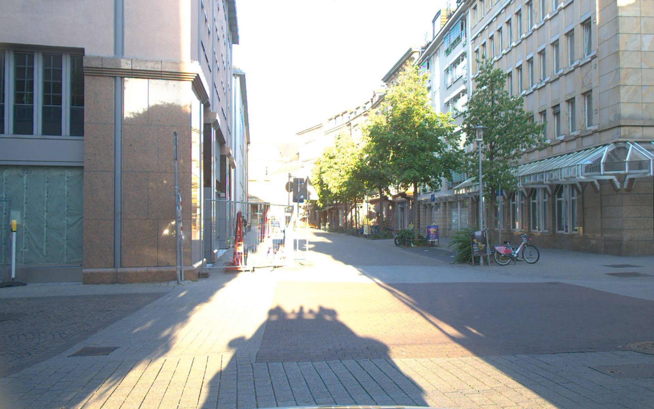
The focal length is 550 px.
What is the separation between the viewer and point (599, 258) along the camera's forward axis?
20.7 meters

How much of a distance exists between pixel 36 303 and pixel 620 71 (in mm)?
21392

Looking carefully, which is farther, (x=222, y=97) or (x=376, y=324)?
(x=222, y=97)

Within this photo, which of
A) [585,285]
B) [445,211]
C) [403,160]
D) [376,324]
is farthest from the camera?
[445,211]

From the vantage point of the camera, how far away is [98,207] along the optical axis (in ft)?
45.4

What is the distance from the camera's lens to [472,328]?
8.19 m

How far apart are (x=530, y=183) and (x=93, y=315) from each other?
2552cm

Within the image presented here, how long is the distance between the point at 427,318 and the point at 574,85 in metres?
20.2

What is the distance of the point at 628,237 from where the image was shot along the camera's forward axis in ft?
71.0

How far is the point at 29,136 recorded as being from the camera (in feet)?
45.1

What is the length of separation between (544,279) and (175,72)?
11.2 metres

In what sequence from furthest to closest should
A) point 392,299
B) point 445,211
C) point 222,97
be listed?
1. point 445,211
2. point 222,97
3. point 392,299

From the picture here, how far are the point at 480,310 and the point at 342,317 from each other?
8.11 feet

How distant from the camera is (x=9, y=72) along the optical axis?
17053mm

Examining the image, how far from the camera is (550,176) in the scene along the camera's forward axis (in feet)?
80.3

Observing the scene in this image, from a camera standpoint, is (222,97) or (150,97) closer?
(150,97)

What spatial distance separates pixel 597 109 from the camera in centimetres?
2333

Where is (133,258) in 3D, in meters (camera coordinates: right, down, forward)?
(-5.07, 1.39, 14.02)

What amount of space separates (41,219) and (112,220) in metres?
1.81

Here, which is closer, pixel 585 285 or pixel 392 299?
pixel 392 299

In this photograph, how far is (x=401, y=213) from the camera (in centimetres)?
6286

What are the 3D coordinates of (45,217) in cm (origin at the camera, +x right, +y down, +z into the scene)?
(-728, 39, 1396)

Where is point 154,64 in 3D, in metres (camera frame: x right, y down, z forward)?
(-4.55, -3.33, 14.10)
